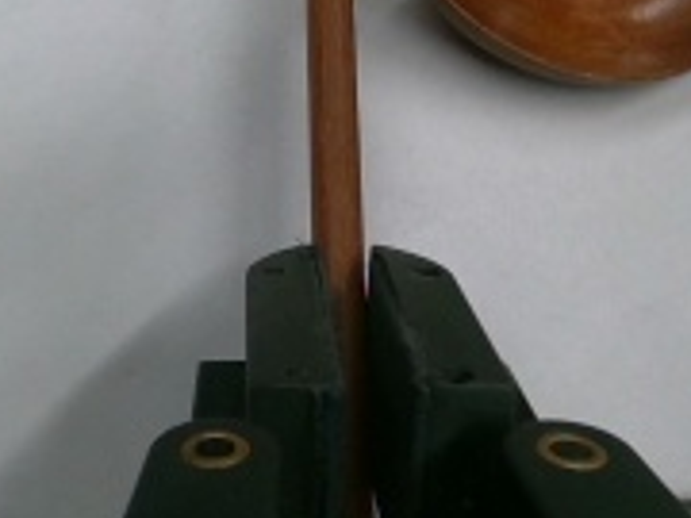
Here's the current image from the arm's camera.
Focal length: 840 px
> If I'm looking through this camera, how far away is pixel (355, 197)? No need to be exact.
10 centimetres.
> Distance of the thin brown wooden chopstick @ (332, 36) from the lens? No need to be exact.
11 centimetres.
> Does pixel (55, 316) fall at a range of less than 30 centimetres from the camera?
Yes.
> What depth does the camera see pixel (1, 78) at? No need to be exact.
13 centimetres.
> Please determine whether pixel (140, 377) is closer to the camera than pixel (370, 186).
Yes.
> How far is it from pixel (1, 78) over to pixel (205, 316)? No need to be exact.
5 centimetres.
